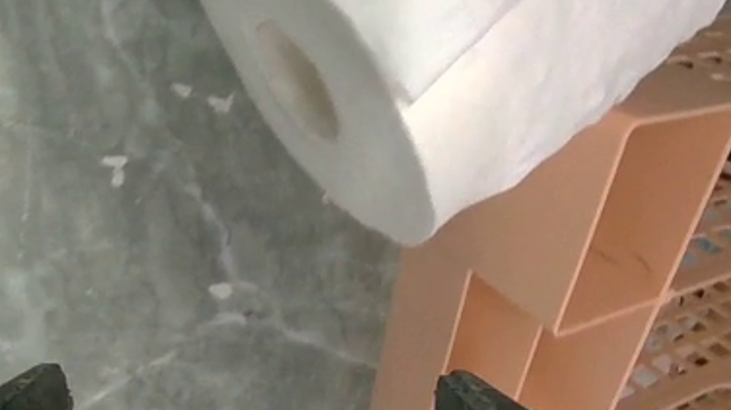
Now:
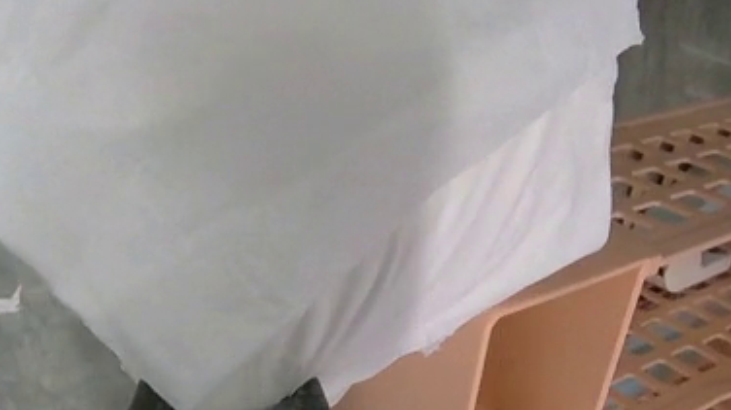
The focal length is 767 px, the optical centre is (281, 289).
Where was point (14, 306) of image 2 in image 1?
[227, 106]
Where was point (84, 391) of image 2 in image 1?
[263, 194]
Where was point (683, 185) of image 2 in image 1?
out of view
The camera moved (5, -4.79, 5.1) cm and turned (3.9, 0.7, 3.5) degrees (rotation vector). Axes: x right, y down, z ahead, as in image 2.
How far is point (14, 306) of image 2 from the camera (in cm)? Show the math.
In image 1: (227, 106)
Lens distortion: small
With the camera's turn undone = (227, 106) rotated by (-3.9, -0.7, -3.5) degrees = (209, 164)
Parallax in x = 209 − 14 = 195 px
Pixels from centre = 209 − 281 = -72 px
Depth = (focal length × move right − pixels from centre × move ahead) / parallax = (767 × 5 − (-72) × 5.1) / 195 = (3835 − (-367.2)) / 195 = 4202.2 / 195 = 21.5 cm
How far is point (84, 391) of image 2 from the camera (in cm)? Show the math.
In image 1: (263, 194)
Lens distortion: small
With the camera's turn undone = (263, 194) rotated by (-3.9, -0.7, -3.5) degrees = (250, 248)
Parallax in x = 250 − 84 = 166 px
Pixels from centre = 250 − 281 = -31 px
Depth = (focal length × move right − pixels from centre × move ahead) / parallax = (767 × 5 − (-31) × 5.1) / 166 = (3835 − (-158.1)) / 166 = 3993.1 / 166 = 24.1 cm
